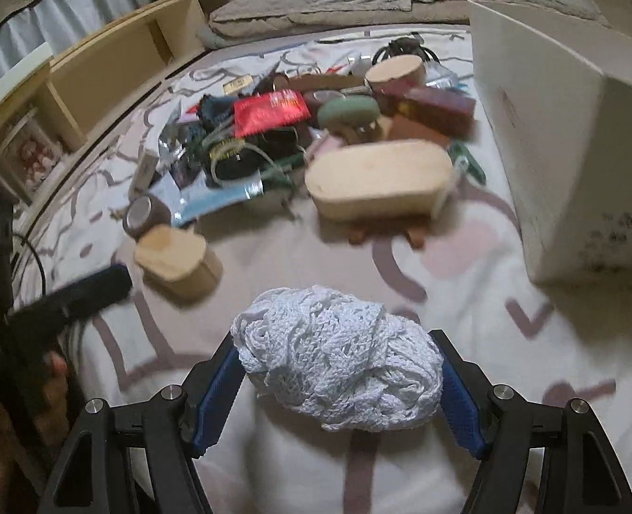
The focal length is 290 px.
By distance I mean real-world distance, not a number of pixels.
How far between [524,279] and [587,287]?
0.135 ft

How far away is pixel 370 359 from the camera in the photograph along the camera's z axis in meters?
0.081

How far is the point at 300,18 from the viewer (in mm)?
684

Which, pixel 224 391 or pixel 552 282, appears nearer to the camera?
pixel 224 391

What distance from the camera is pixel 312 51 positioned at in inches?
17.77

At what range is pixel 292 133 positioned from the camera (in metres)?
0.209

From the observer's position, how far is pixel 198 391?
74 millimetres

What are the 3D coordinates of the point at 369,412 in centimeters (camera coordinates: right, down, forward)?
(1.6, 4.7, 7.8)

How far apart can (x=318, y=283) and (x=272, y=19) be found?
971mm

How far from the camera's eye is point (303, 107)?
8.82 inches

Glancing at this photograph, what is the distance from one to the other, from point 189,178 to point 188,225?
0.063m

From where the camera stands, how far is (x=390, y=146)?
0.170 meters

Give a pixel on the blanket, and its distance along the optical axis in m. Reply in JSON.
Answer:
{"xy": [476, 311], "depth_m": 0.124}

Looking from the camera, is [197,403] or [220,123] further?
[220,123]

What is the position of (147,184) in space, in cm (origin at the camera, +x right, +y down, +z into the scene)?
(-17.6, -7.5, 26.1)

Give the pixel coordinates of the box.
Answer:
(593, 146)

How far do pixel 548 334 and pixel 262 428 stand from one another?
14.2 centimetres

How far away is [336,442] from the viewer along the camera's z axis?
0.343 ft

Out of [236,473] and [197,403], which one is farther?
[236,473]
